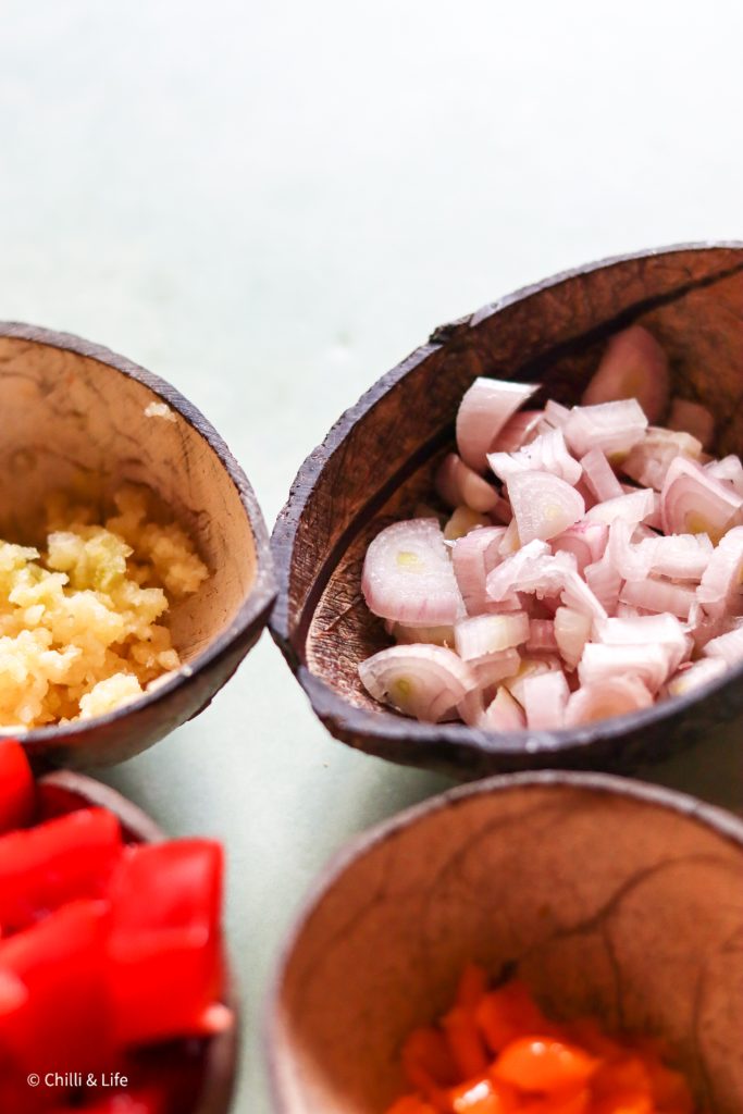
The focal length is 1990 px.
* **longest side of the orange vegetable piece @ (544,1064) (inches):** 0.6
* **the shallot slice @ (418,680) width (real) (inches):** 0.5
* **the shallot slice @ (418,680) max extent (inches):** 0.8
* **direct distance the diced red bell pepper @ (163,982)–the orange vegetable piece @ (544,1064) (inches):** 2.4
* **width of the diced red bell pepper @ (163,982) (inches):** 0.8
* **the red pepper cube @ (169,887) grip opening (inches):** 0.7
* **the red pepper cube @ (169,887) ↔ the shallot slice @ (418,680) distance (inches):** 3.0
